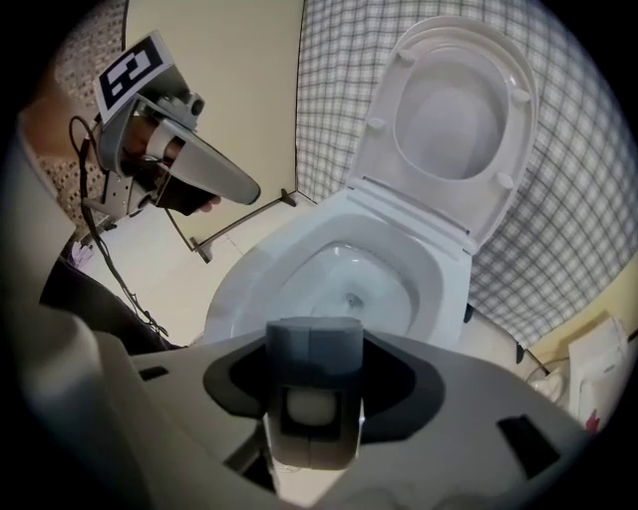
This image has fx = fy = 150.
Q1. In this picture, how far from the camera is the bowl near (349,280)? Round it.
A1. Close to 46 cm.

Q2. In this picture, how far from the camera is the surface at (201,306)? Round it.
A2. Close to 55 cm.

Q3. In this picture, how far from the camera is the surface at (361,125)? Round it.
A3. Close to 53 cm.

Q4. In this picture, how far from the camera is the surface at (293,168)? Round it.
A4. Close to 102 cm.

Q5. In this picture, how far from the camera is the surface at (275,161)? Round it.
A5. Close to 88 cm.

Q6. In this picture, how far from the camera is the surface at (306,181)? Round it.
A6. Close to 103 cm.

